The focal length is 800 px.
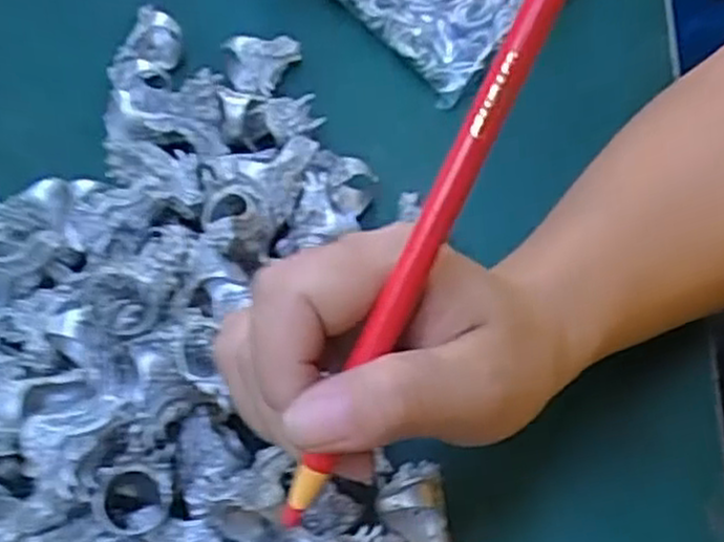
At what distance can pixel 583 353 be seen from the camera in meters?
0.26

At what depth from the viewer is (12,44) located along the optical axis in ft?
1.46

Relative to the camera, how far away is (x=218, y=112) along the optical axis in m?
0.40

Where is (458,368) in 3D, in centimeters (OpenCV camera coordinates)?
(2.5, 2.6, 20.5)

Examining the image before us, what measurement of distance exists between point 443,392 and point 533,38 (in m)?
0.09

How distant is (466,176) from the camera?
204mm

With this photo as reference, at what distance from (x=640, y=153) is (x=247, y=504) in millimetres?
199

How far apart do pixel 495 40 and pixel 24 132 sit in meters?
0.24

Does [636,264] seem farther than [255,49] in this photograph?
No

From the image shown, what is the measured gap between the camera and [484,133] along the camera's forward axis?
0.663ft

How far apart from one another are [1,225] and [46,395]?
10.1cm

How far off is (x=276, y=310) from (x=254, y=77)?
9.54 inches

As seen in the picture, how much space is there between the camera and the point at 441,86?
0.41 m

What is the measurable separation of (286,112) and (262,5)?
89mm

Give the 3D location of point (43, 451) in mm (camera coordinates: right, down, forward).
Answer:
(-109, 63, 276)

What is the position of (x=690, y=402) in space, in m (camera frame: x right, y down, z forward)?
(0.139, 0.056, 0.326)

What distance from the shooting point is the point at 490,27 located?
0.42 meters

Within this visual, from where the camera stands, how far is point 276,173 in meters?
0.36

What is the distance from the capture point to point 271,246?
359 millimetres

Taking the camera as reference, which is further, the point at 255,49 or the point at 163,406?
the point at 255,49
